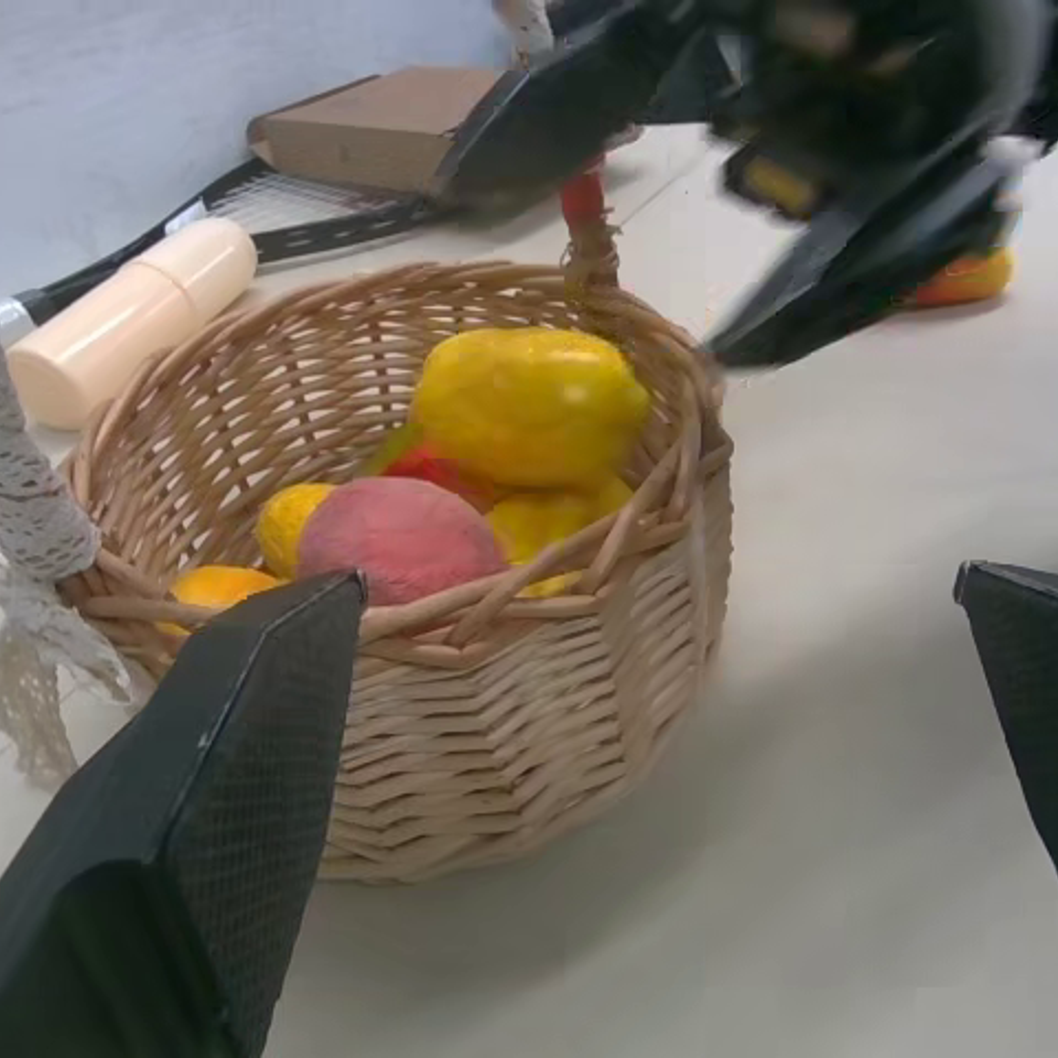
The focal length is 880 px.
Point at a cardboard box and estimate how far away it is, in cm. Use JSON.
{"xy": [355, 142], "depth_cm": 71.9}
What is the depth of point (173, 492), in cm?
28.8
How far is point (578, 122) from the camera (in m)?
0.185
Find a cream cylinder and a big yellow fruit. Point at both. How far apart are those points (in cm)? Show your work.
Cream cylinder: at (150, 307), depth ≈ 51.7 cm
Big yellow fruit: at (527, 406), depth ≈ 28.6 cm
Offset across the image ≈ 25.3 cm
Depth offset = 51.7 - 28.6 = 23.1 cm
Distance = sqrt(offset across the image^2 + depth offset^2) = sqrt(25.3^2 + 23.1^2) = 34.3 cm
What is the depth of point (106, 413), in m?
0.256
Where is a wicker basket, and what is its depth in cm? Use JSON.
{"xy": [508, 715], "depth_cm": 20.9}
